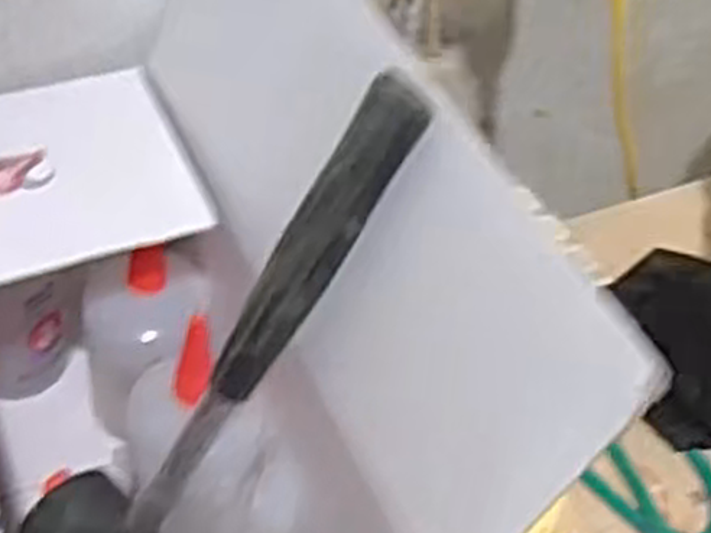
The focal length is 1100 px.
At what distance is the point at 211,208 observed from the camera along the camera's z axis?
1.400 ft

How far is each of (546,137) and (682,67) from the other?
11.4 centimetres

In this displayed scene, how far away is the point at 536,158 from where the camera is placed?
0.854 metres

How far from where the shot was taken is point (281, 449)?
44.0 centimetres

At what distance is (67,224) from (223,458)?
112 mm

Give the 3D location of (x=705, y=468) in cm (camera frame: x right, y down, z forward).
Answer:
(17.0, 9.8, 56.3)

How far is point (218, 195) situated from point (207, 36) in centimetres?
7.1

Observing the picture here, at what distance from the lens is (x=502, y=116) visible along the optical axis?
32.01 inches

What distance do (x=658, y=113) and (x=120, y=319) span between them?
536mm

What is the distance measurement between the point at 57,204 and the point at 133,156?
39 mm

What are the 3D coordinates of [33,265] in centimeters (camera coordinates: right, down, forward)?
(-12.0, 0.0, 40.4)

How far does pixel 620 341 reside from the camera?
297mm

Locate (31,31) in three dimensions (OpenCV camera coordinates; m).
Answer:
(-0.139, -0.101, 0.458)

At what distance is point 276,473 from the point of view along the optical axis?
436 millimetres

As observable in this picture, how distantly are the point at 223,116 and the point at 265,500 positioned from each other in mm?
153

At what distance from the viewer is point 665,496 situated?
556 millimetres

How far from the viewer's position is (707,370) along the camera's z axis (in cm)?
55.8

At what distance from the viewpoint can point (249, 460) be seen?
442 mm
